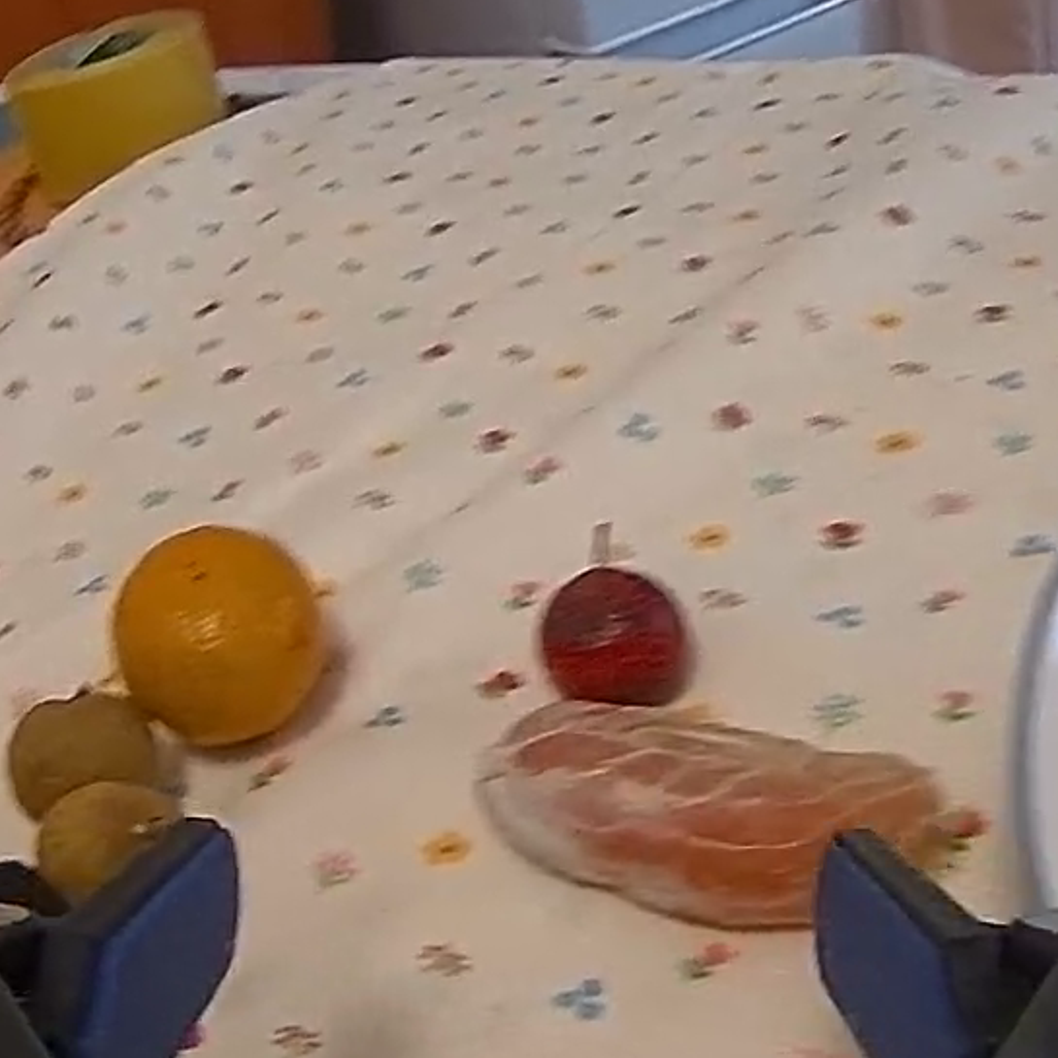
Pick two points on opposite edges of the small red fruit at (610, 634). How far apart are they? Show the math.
True span ≈ 2.5 cm
Opposite edges: (556, 685), (662, 588)
Apparent span = √((662 − 556)² + (685 − 588)²) = 144 px
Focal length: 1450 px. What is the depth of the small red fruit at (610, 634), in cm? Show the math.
Depth = focal length × true span ÷ apparent span = 1450 × 2.5 ÷ 144 = 25.2 cm
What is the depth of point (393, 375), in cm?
35.9
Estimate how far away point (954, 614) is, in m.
0.251
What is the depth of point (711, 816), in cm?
20.0
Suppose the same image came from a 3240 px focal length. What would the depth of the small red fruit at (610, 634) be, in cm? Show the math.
Depth = focal length × true span ÷ apparent span = 3240 × 2.5 ÷ 144 = 56.2 cm
